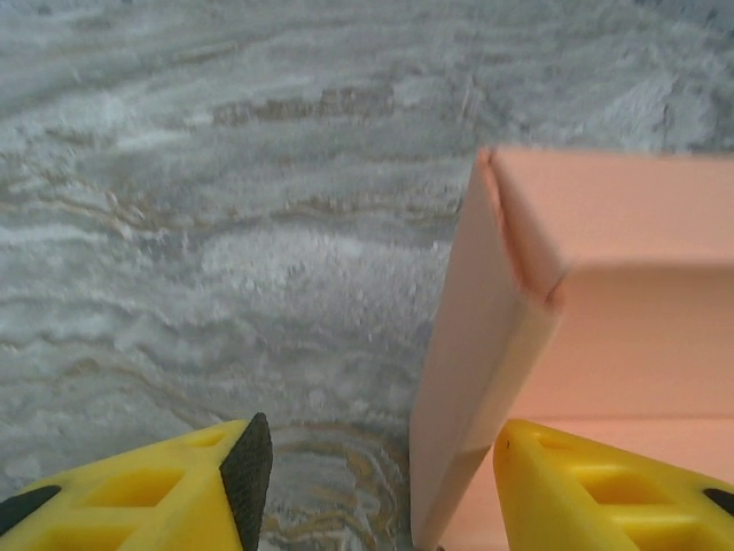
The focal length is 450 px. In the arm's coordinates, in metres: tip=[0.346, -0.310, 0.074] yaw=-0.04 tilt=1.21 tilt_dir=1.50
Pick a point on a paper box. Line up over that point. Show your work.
Paper box: at (482, 379)
Where the gripper would land: (362, 521)
Error right in the image ≈ 0.015 m
Error up in the image ≈ 0.001 m
Image right, in the arm's axes = (cos(yaw), sin(yaw)) = (cos(-0.04), sin(-0.04)) = (0.999, -0.040)
Image up, in the arm's axes = (-sin(yaw), cos(yaw)) = (0.040, 0.999)
Move = error right · image right + error up · image up = 0.015 · (0.999, -0.040) + 0.001 · (0.040, 0.999) = (0.015, 0.000) m
Target = tip + move = (0.346, -0.310) + (0.015, 0.000) = (0.361, -0.310) m
Length of the move = √(0.015² + 0.000²) = 0.015 m
Lined up to begin with (within 0.02 m)? 0.015 < 0.02, so yes
